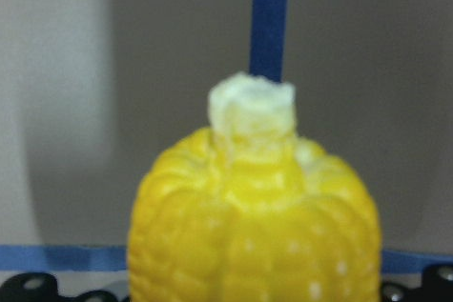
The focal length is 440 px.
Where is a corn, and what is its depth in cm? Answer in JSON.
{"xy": [257, 232], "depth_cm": 9.8}
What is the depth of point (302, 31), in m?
0.132
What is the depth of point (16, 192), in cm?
14.2
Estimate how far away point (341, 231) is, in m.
0.101
